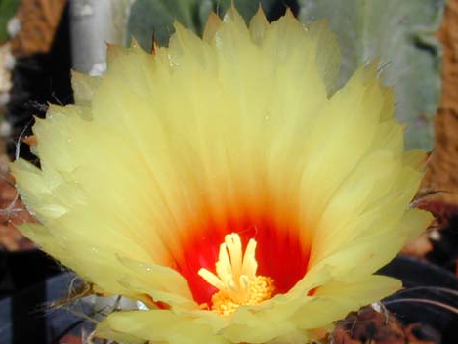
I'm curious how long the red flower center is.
~23 millimetres

